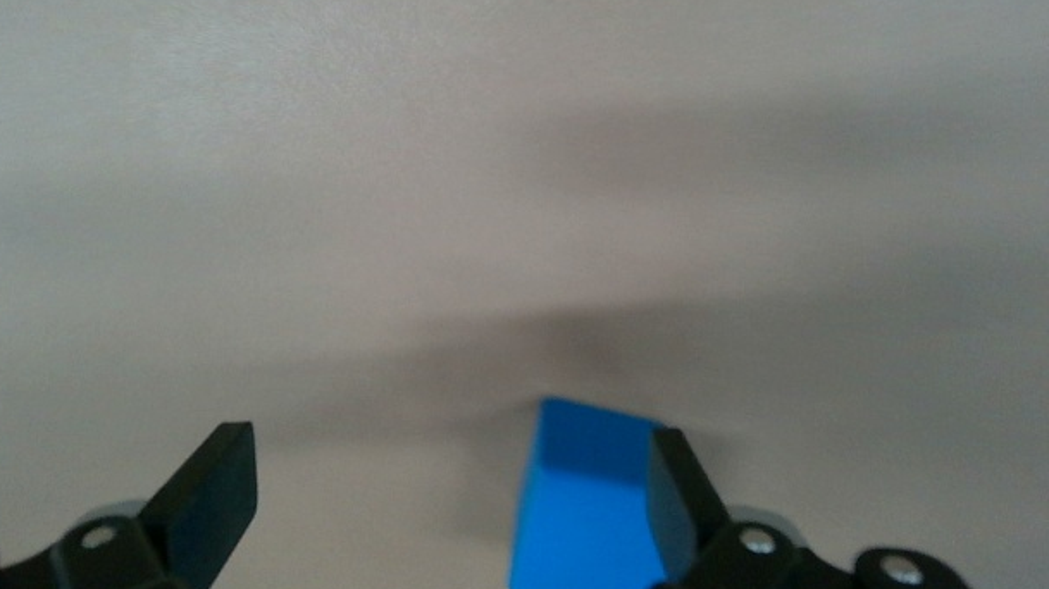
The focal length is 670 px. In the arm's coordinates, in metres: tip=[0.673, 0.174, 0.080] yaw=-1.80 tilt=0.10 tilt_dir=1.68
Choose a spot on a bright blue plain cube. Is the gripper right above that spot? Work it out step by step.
Bright blue plain cube: at (584, 546)
Going straight down, the gripper lands at: (493, 324)
Gap right in the picture: about 0.033 m
Gap up in the picture: about -0.058 m
Picture right, in the arm's axes = (cos(yaw), sin(yaw)) = (cos(-1.80), sin(-1.80)) = (-0.227, -0.974)
Picture up, in the arm's axes = (-sin(yaw), cos(yaw)) = (0.974, -0.227)
Move = gap right * picture right + gap up * picture up = 0.033 * (-0.227, -0.974) + (-0.058) * (0.974, -0.227) = (-0.064, -0.019) m
Target = tip + move = (0.673, 0.174) + (-0.064, -0.019) = (0.609, 0.155) m
Length of the move = sqrt((-0.064)^2 + (-0.019)^2) = 0.067 m
Lined up (within 0.02 m)? 0.067 >= 0.02, so no
